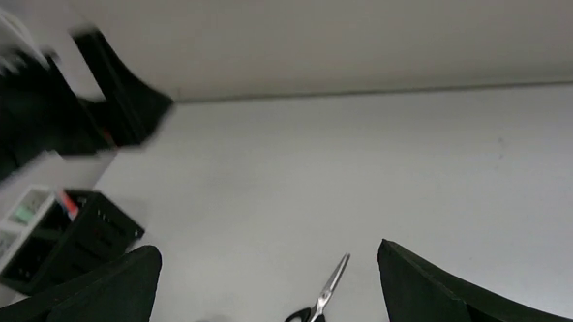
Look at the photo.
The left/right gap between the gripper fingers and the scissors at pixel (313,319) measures 4.8 centimetres right.
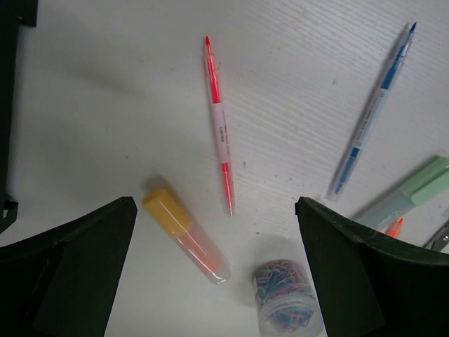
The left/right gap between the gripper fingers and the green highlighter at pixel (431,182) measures 17.7 centimetres right.
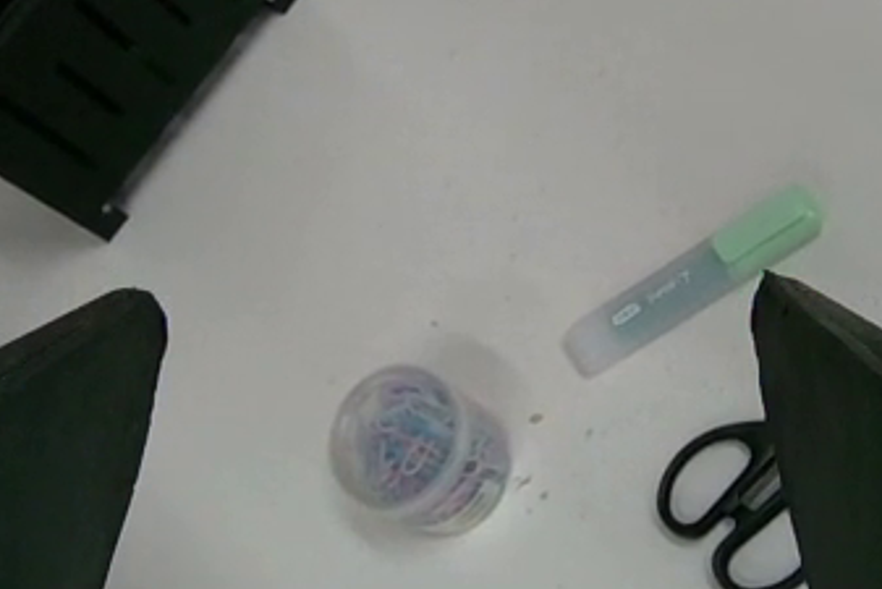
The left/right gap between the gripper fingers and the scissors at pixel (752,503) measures 10.4 centimetres right.
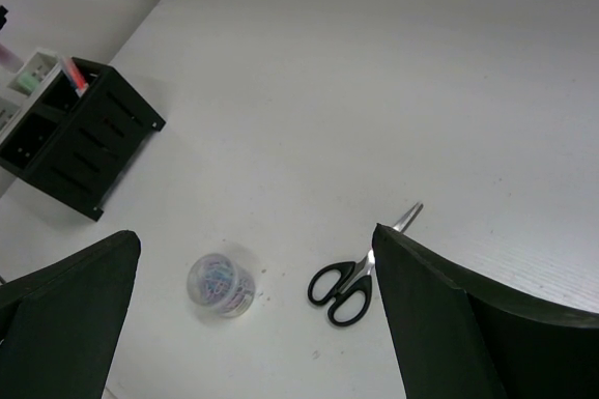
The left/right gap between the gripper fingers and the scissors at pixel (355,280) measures 9.5 centimetres right.
